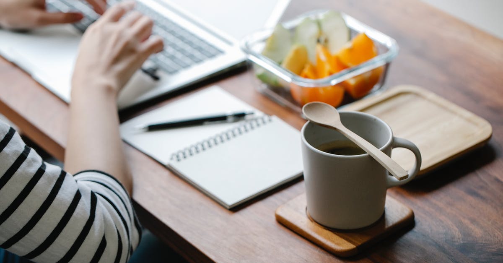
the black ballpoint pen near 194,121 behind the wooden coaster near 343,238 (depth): 174 millimeters.
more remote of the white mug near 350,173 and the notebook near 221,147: The notebook.
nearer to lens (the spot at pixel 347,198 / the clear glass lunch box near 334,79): The spot at pixel 347,198.
